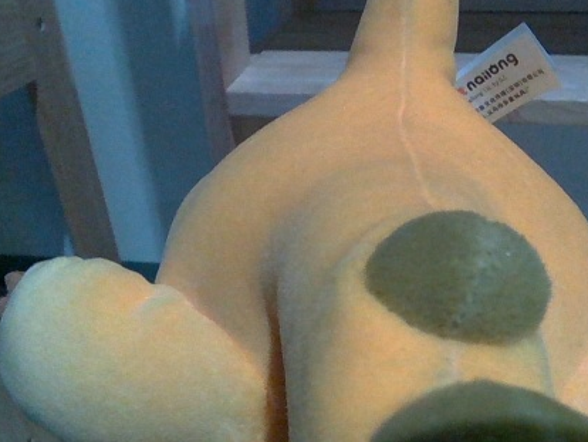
the point at [402, 327] distance to camera (mm) = 60
the point at [95, 392] depth estimate (mm) = 111
distance from the point at [67, 329] to the point at [178, 347] (mm) = 22
camera-to-point at [88, 405] distance (mm) = 111
direct distance the point at [402, 327]–the point at [225, 238] (mm) = 71
camera range to the point at [225, 238] (mm) = 125
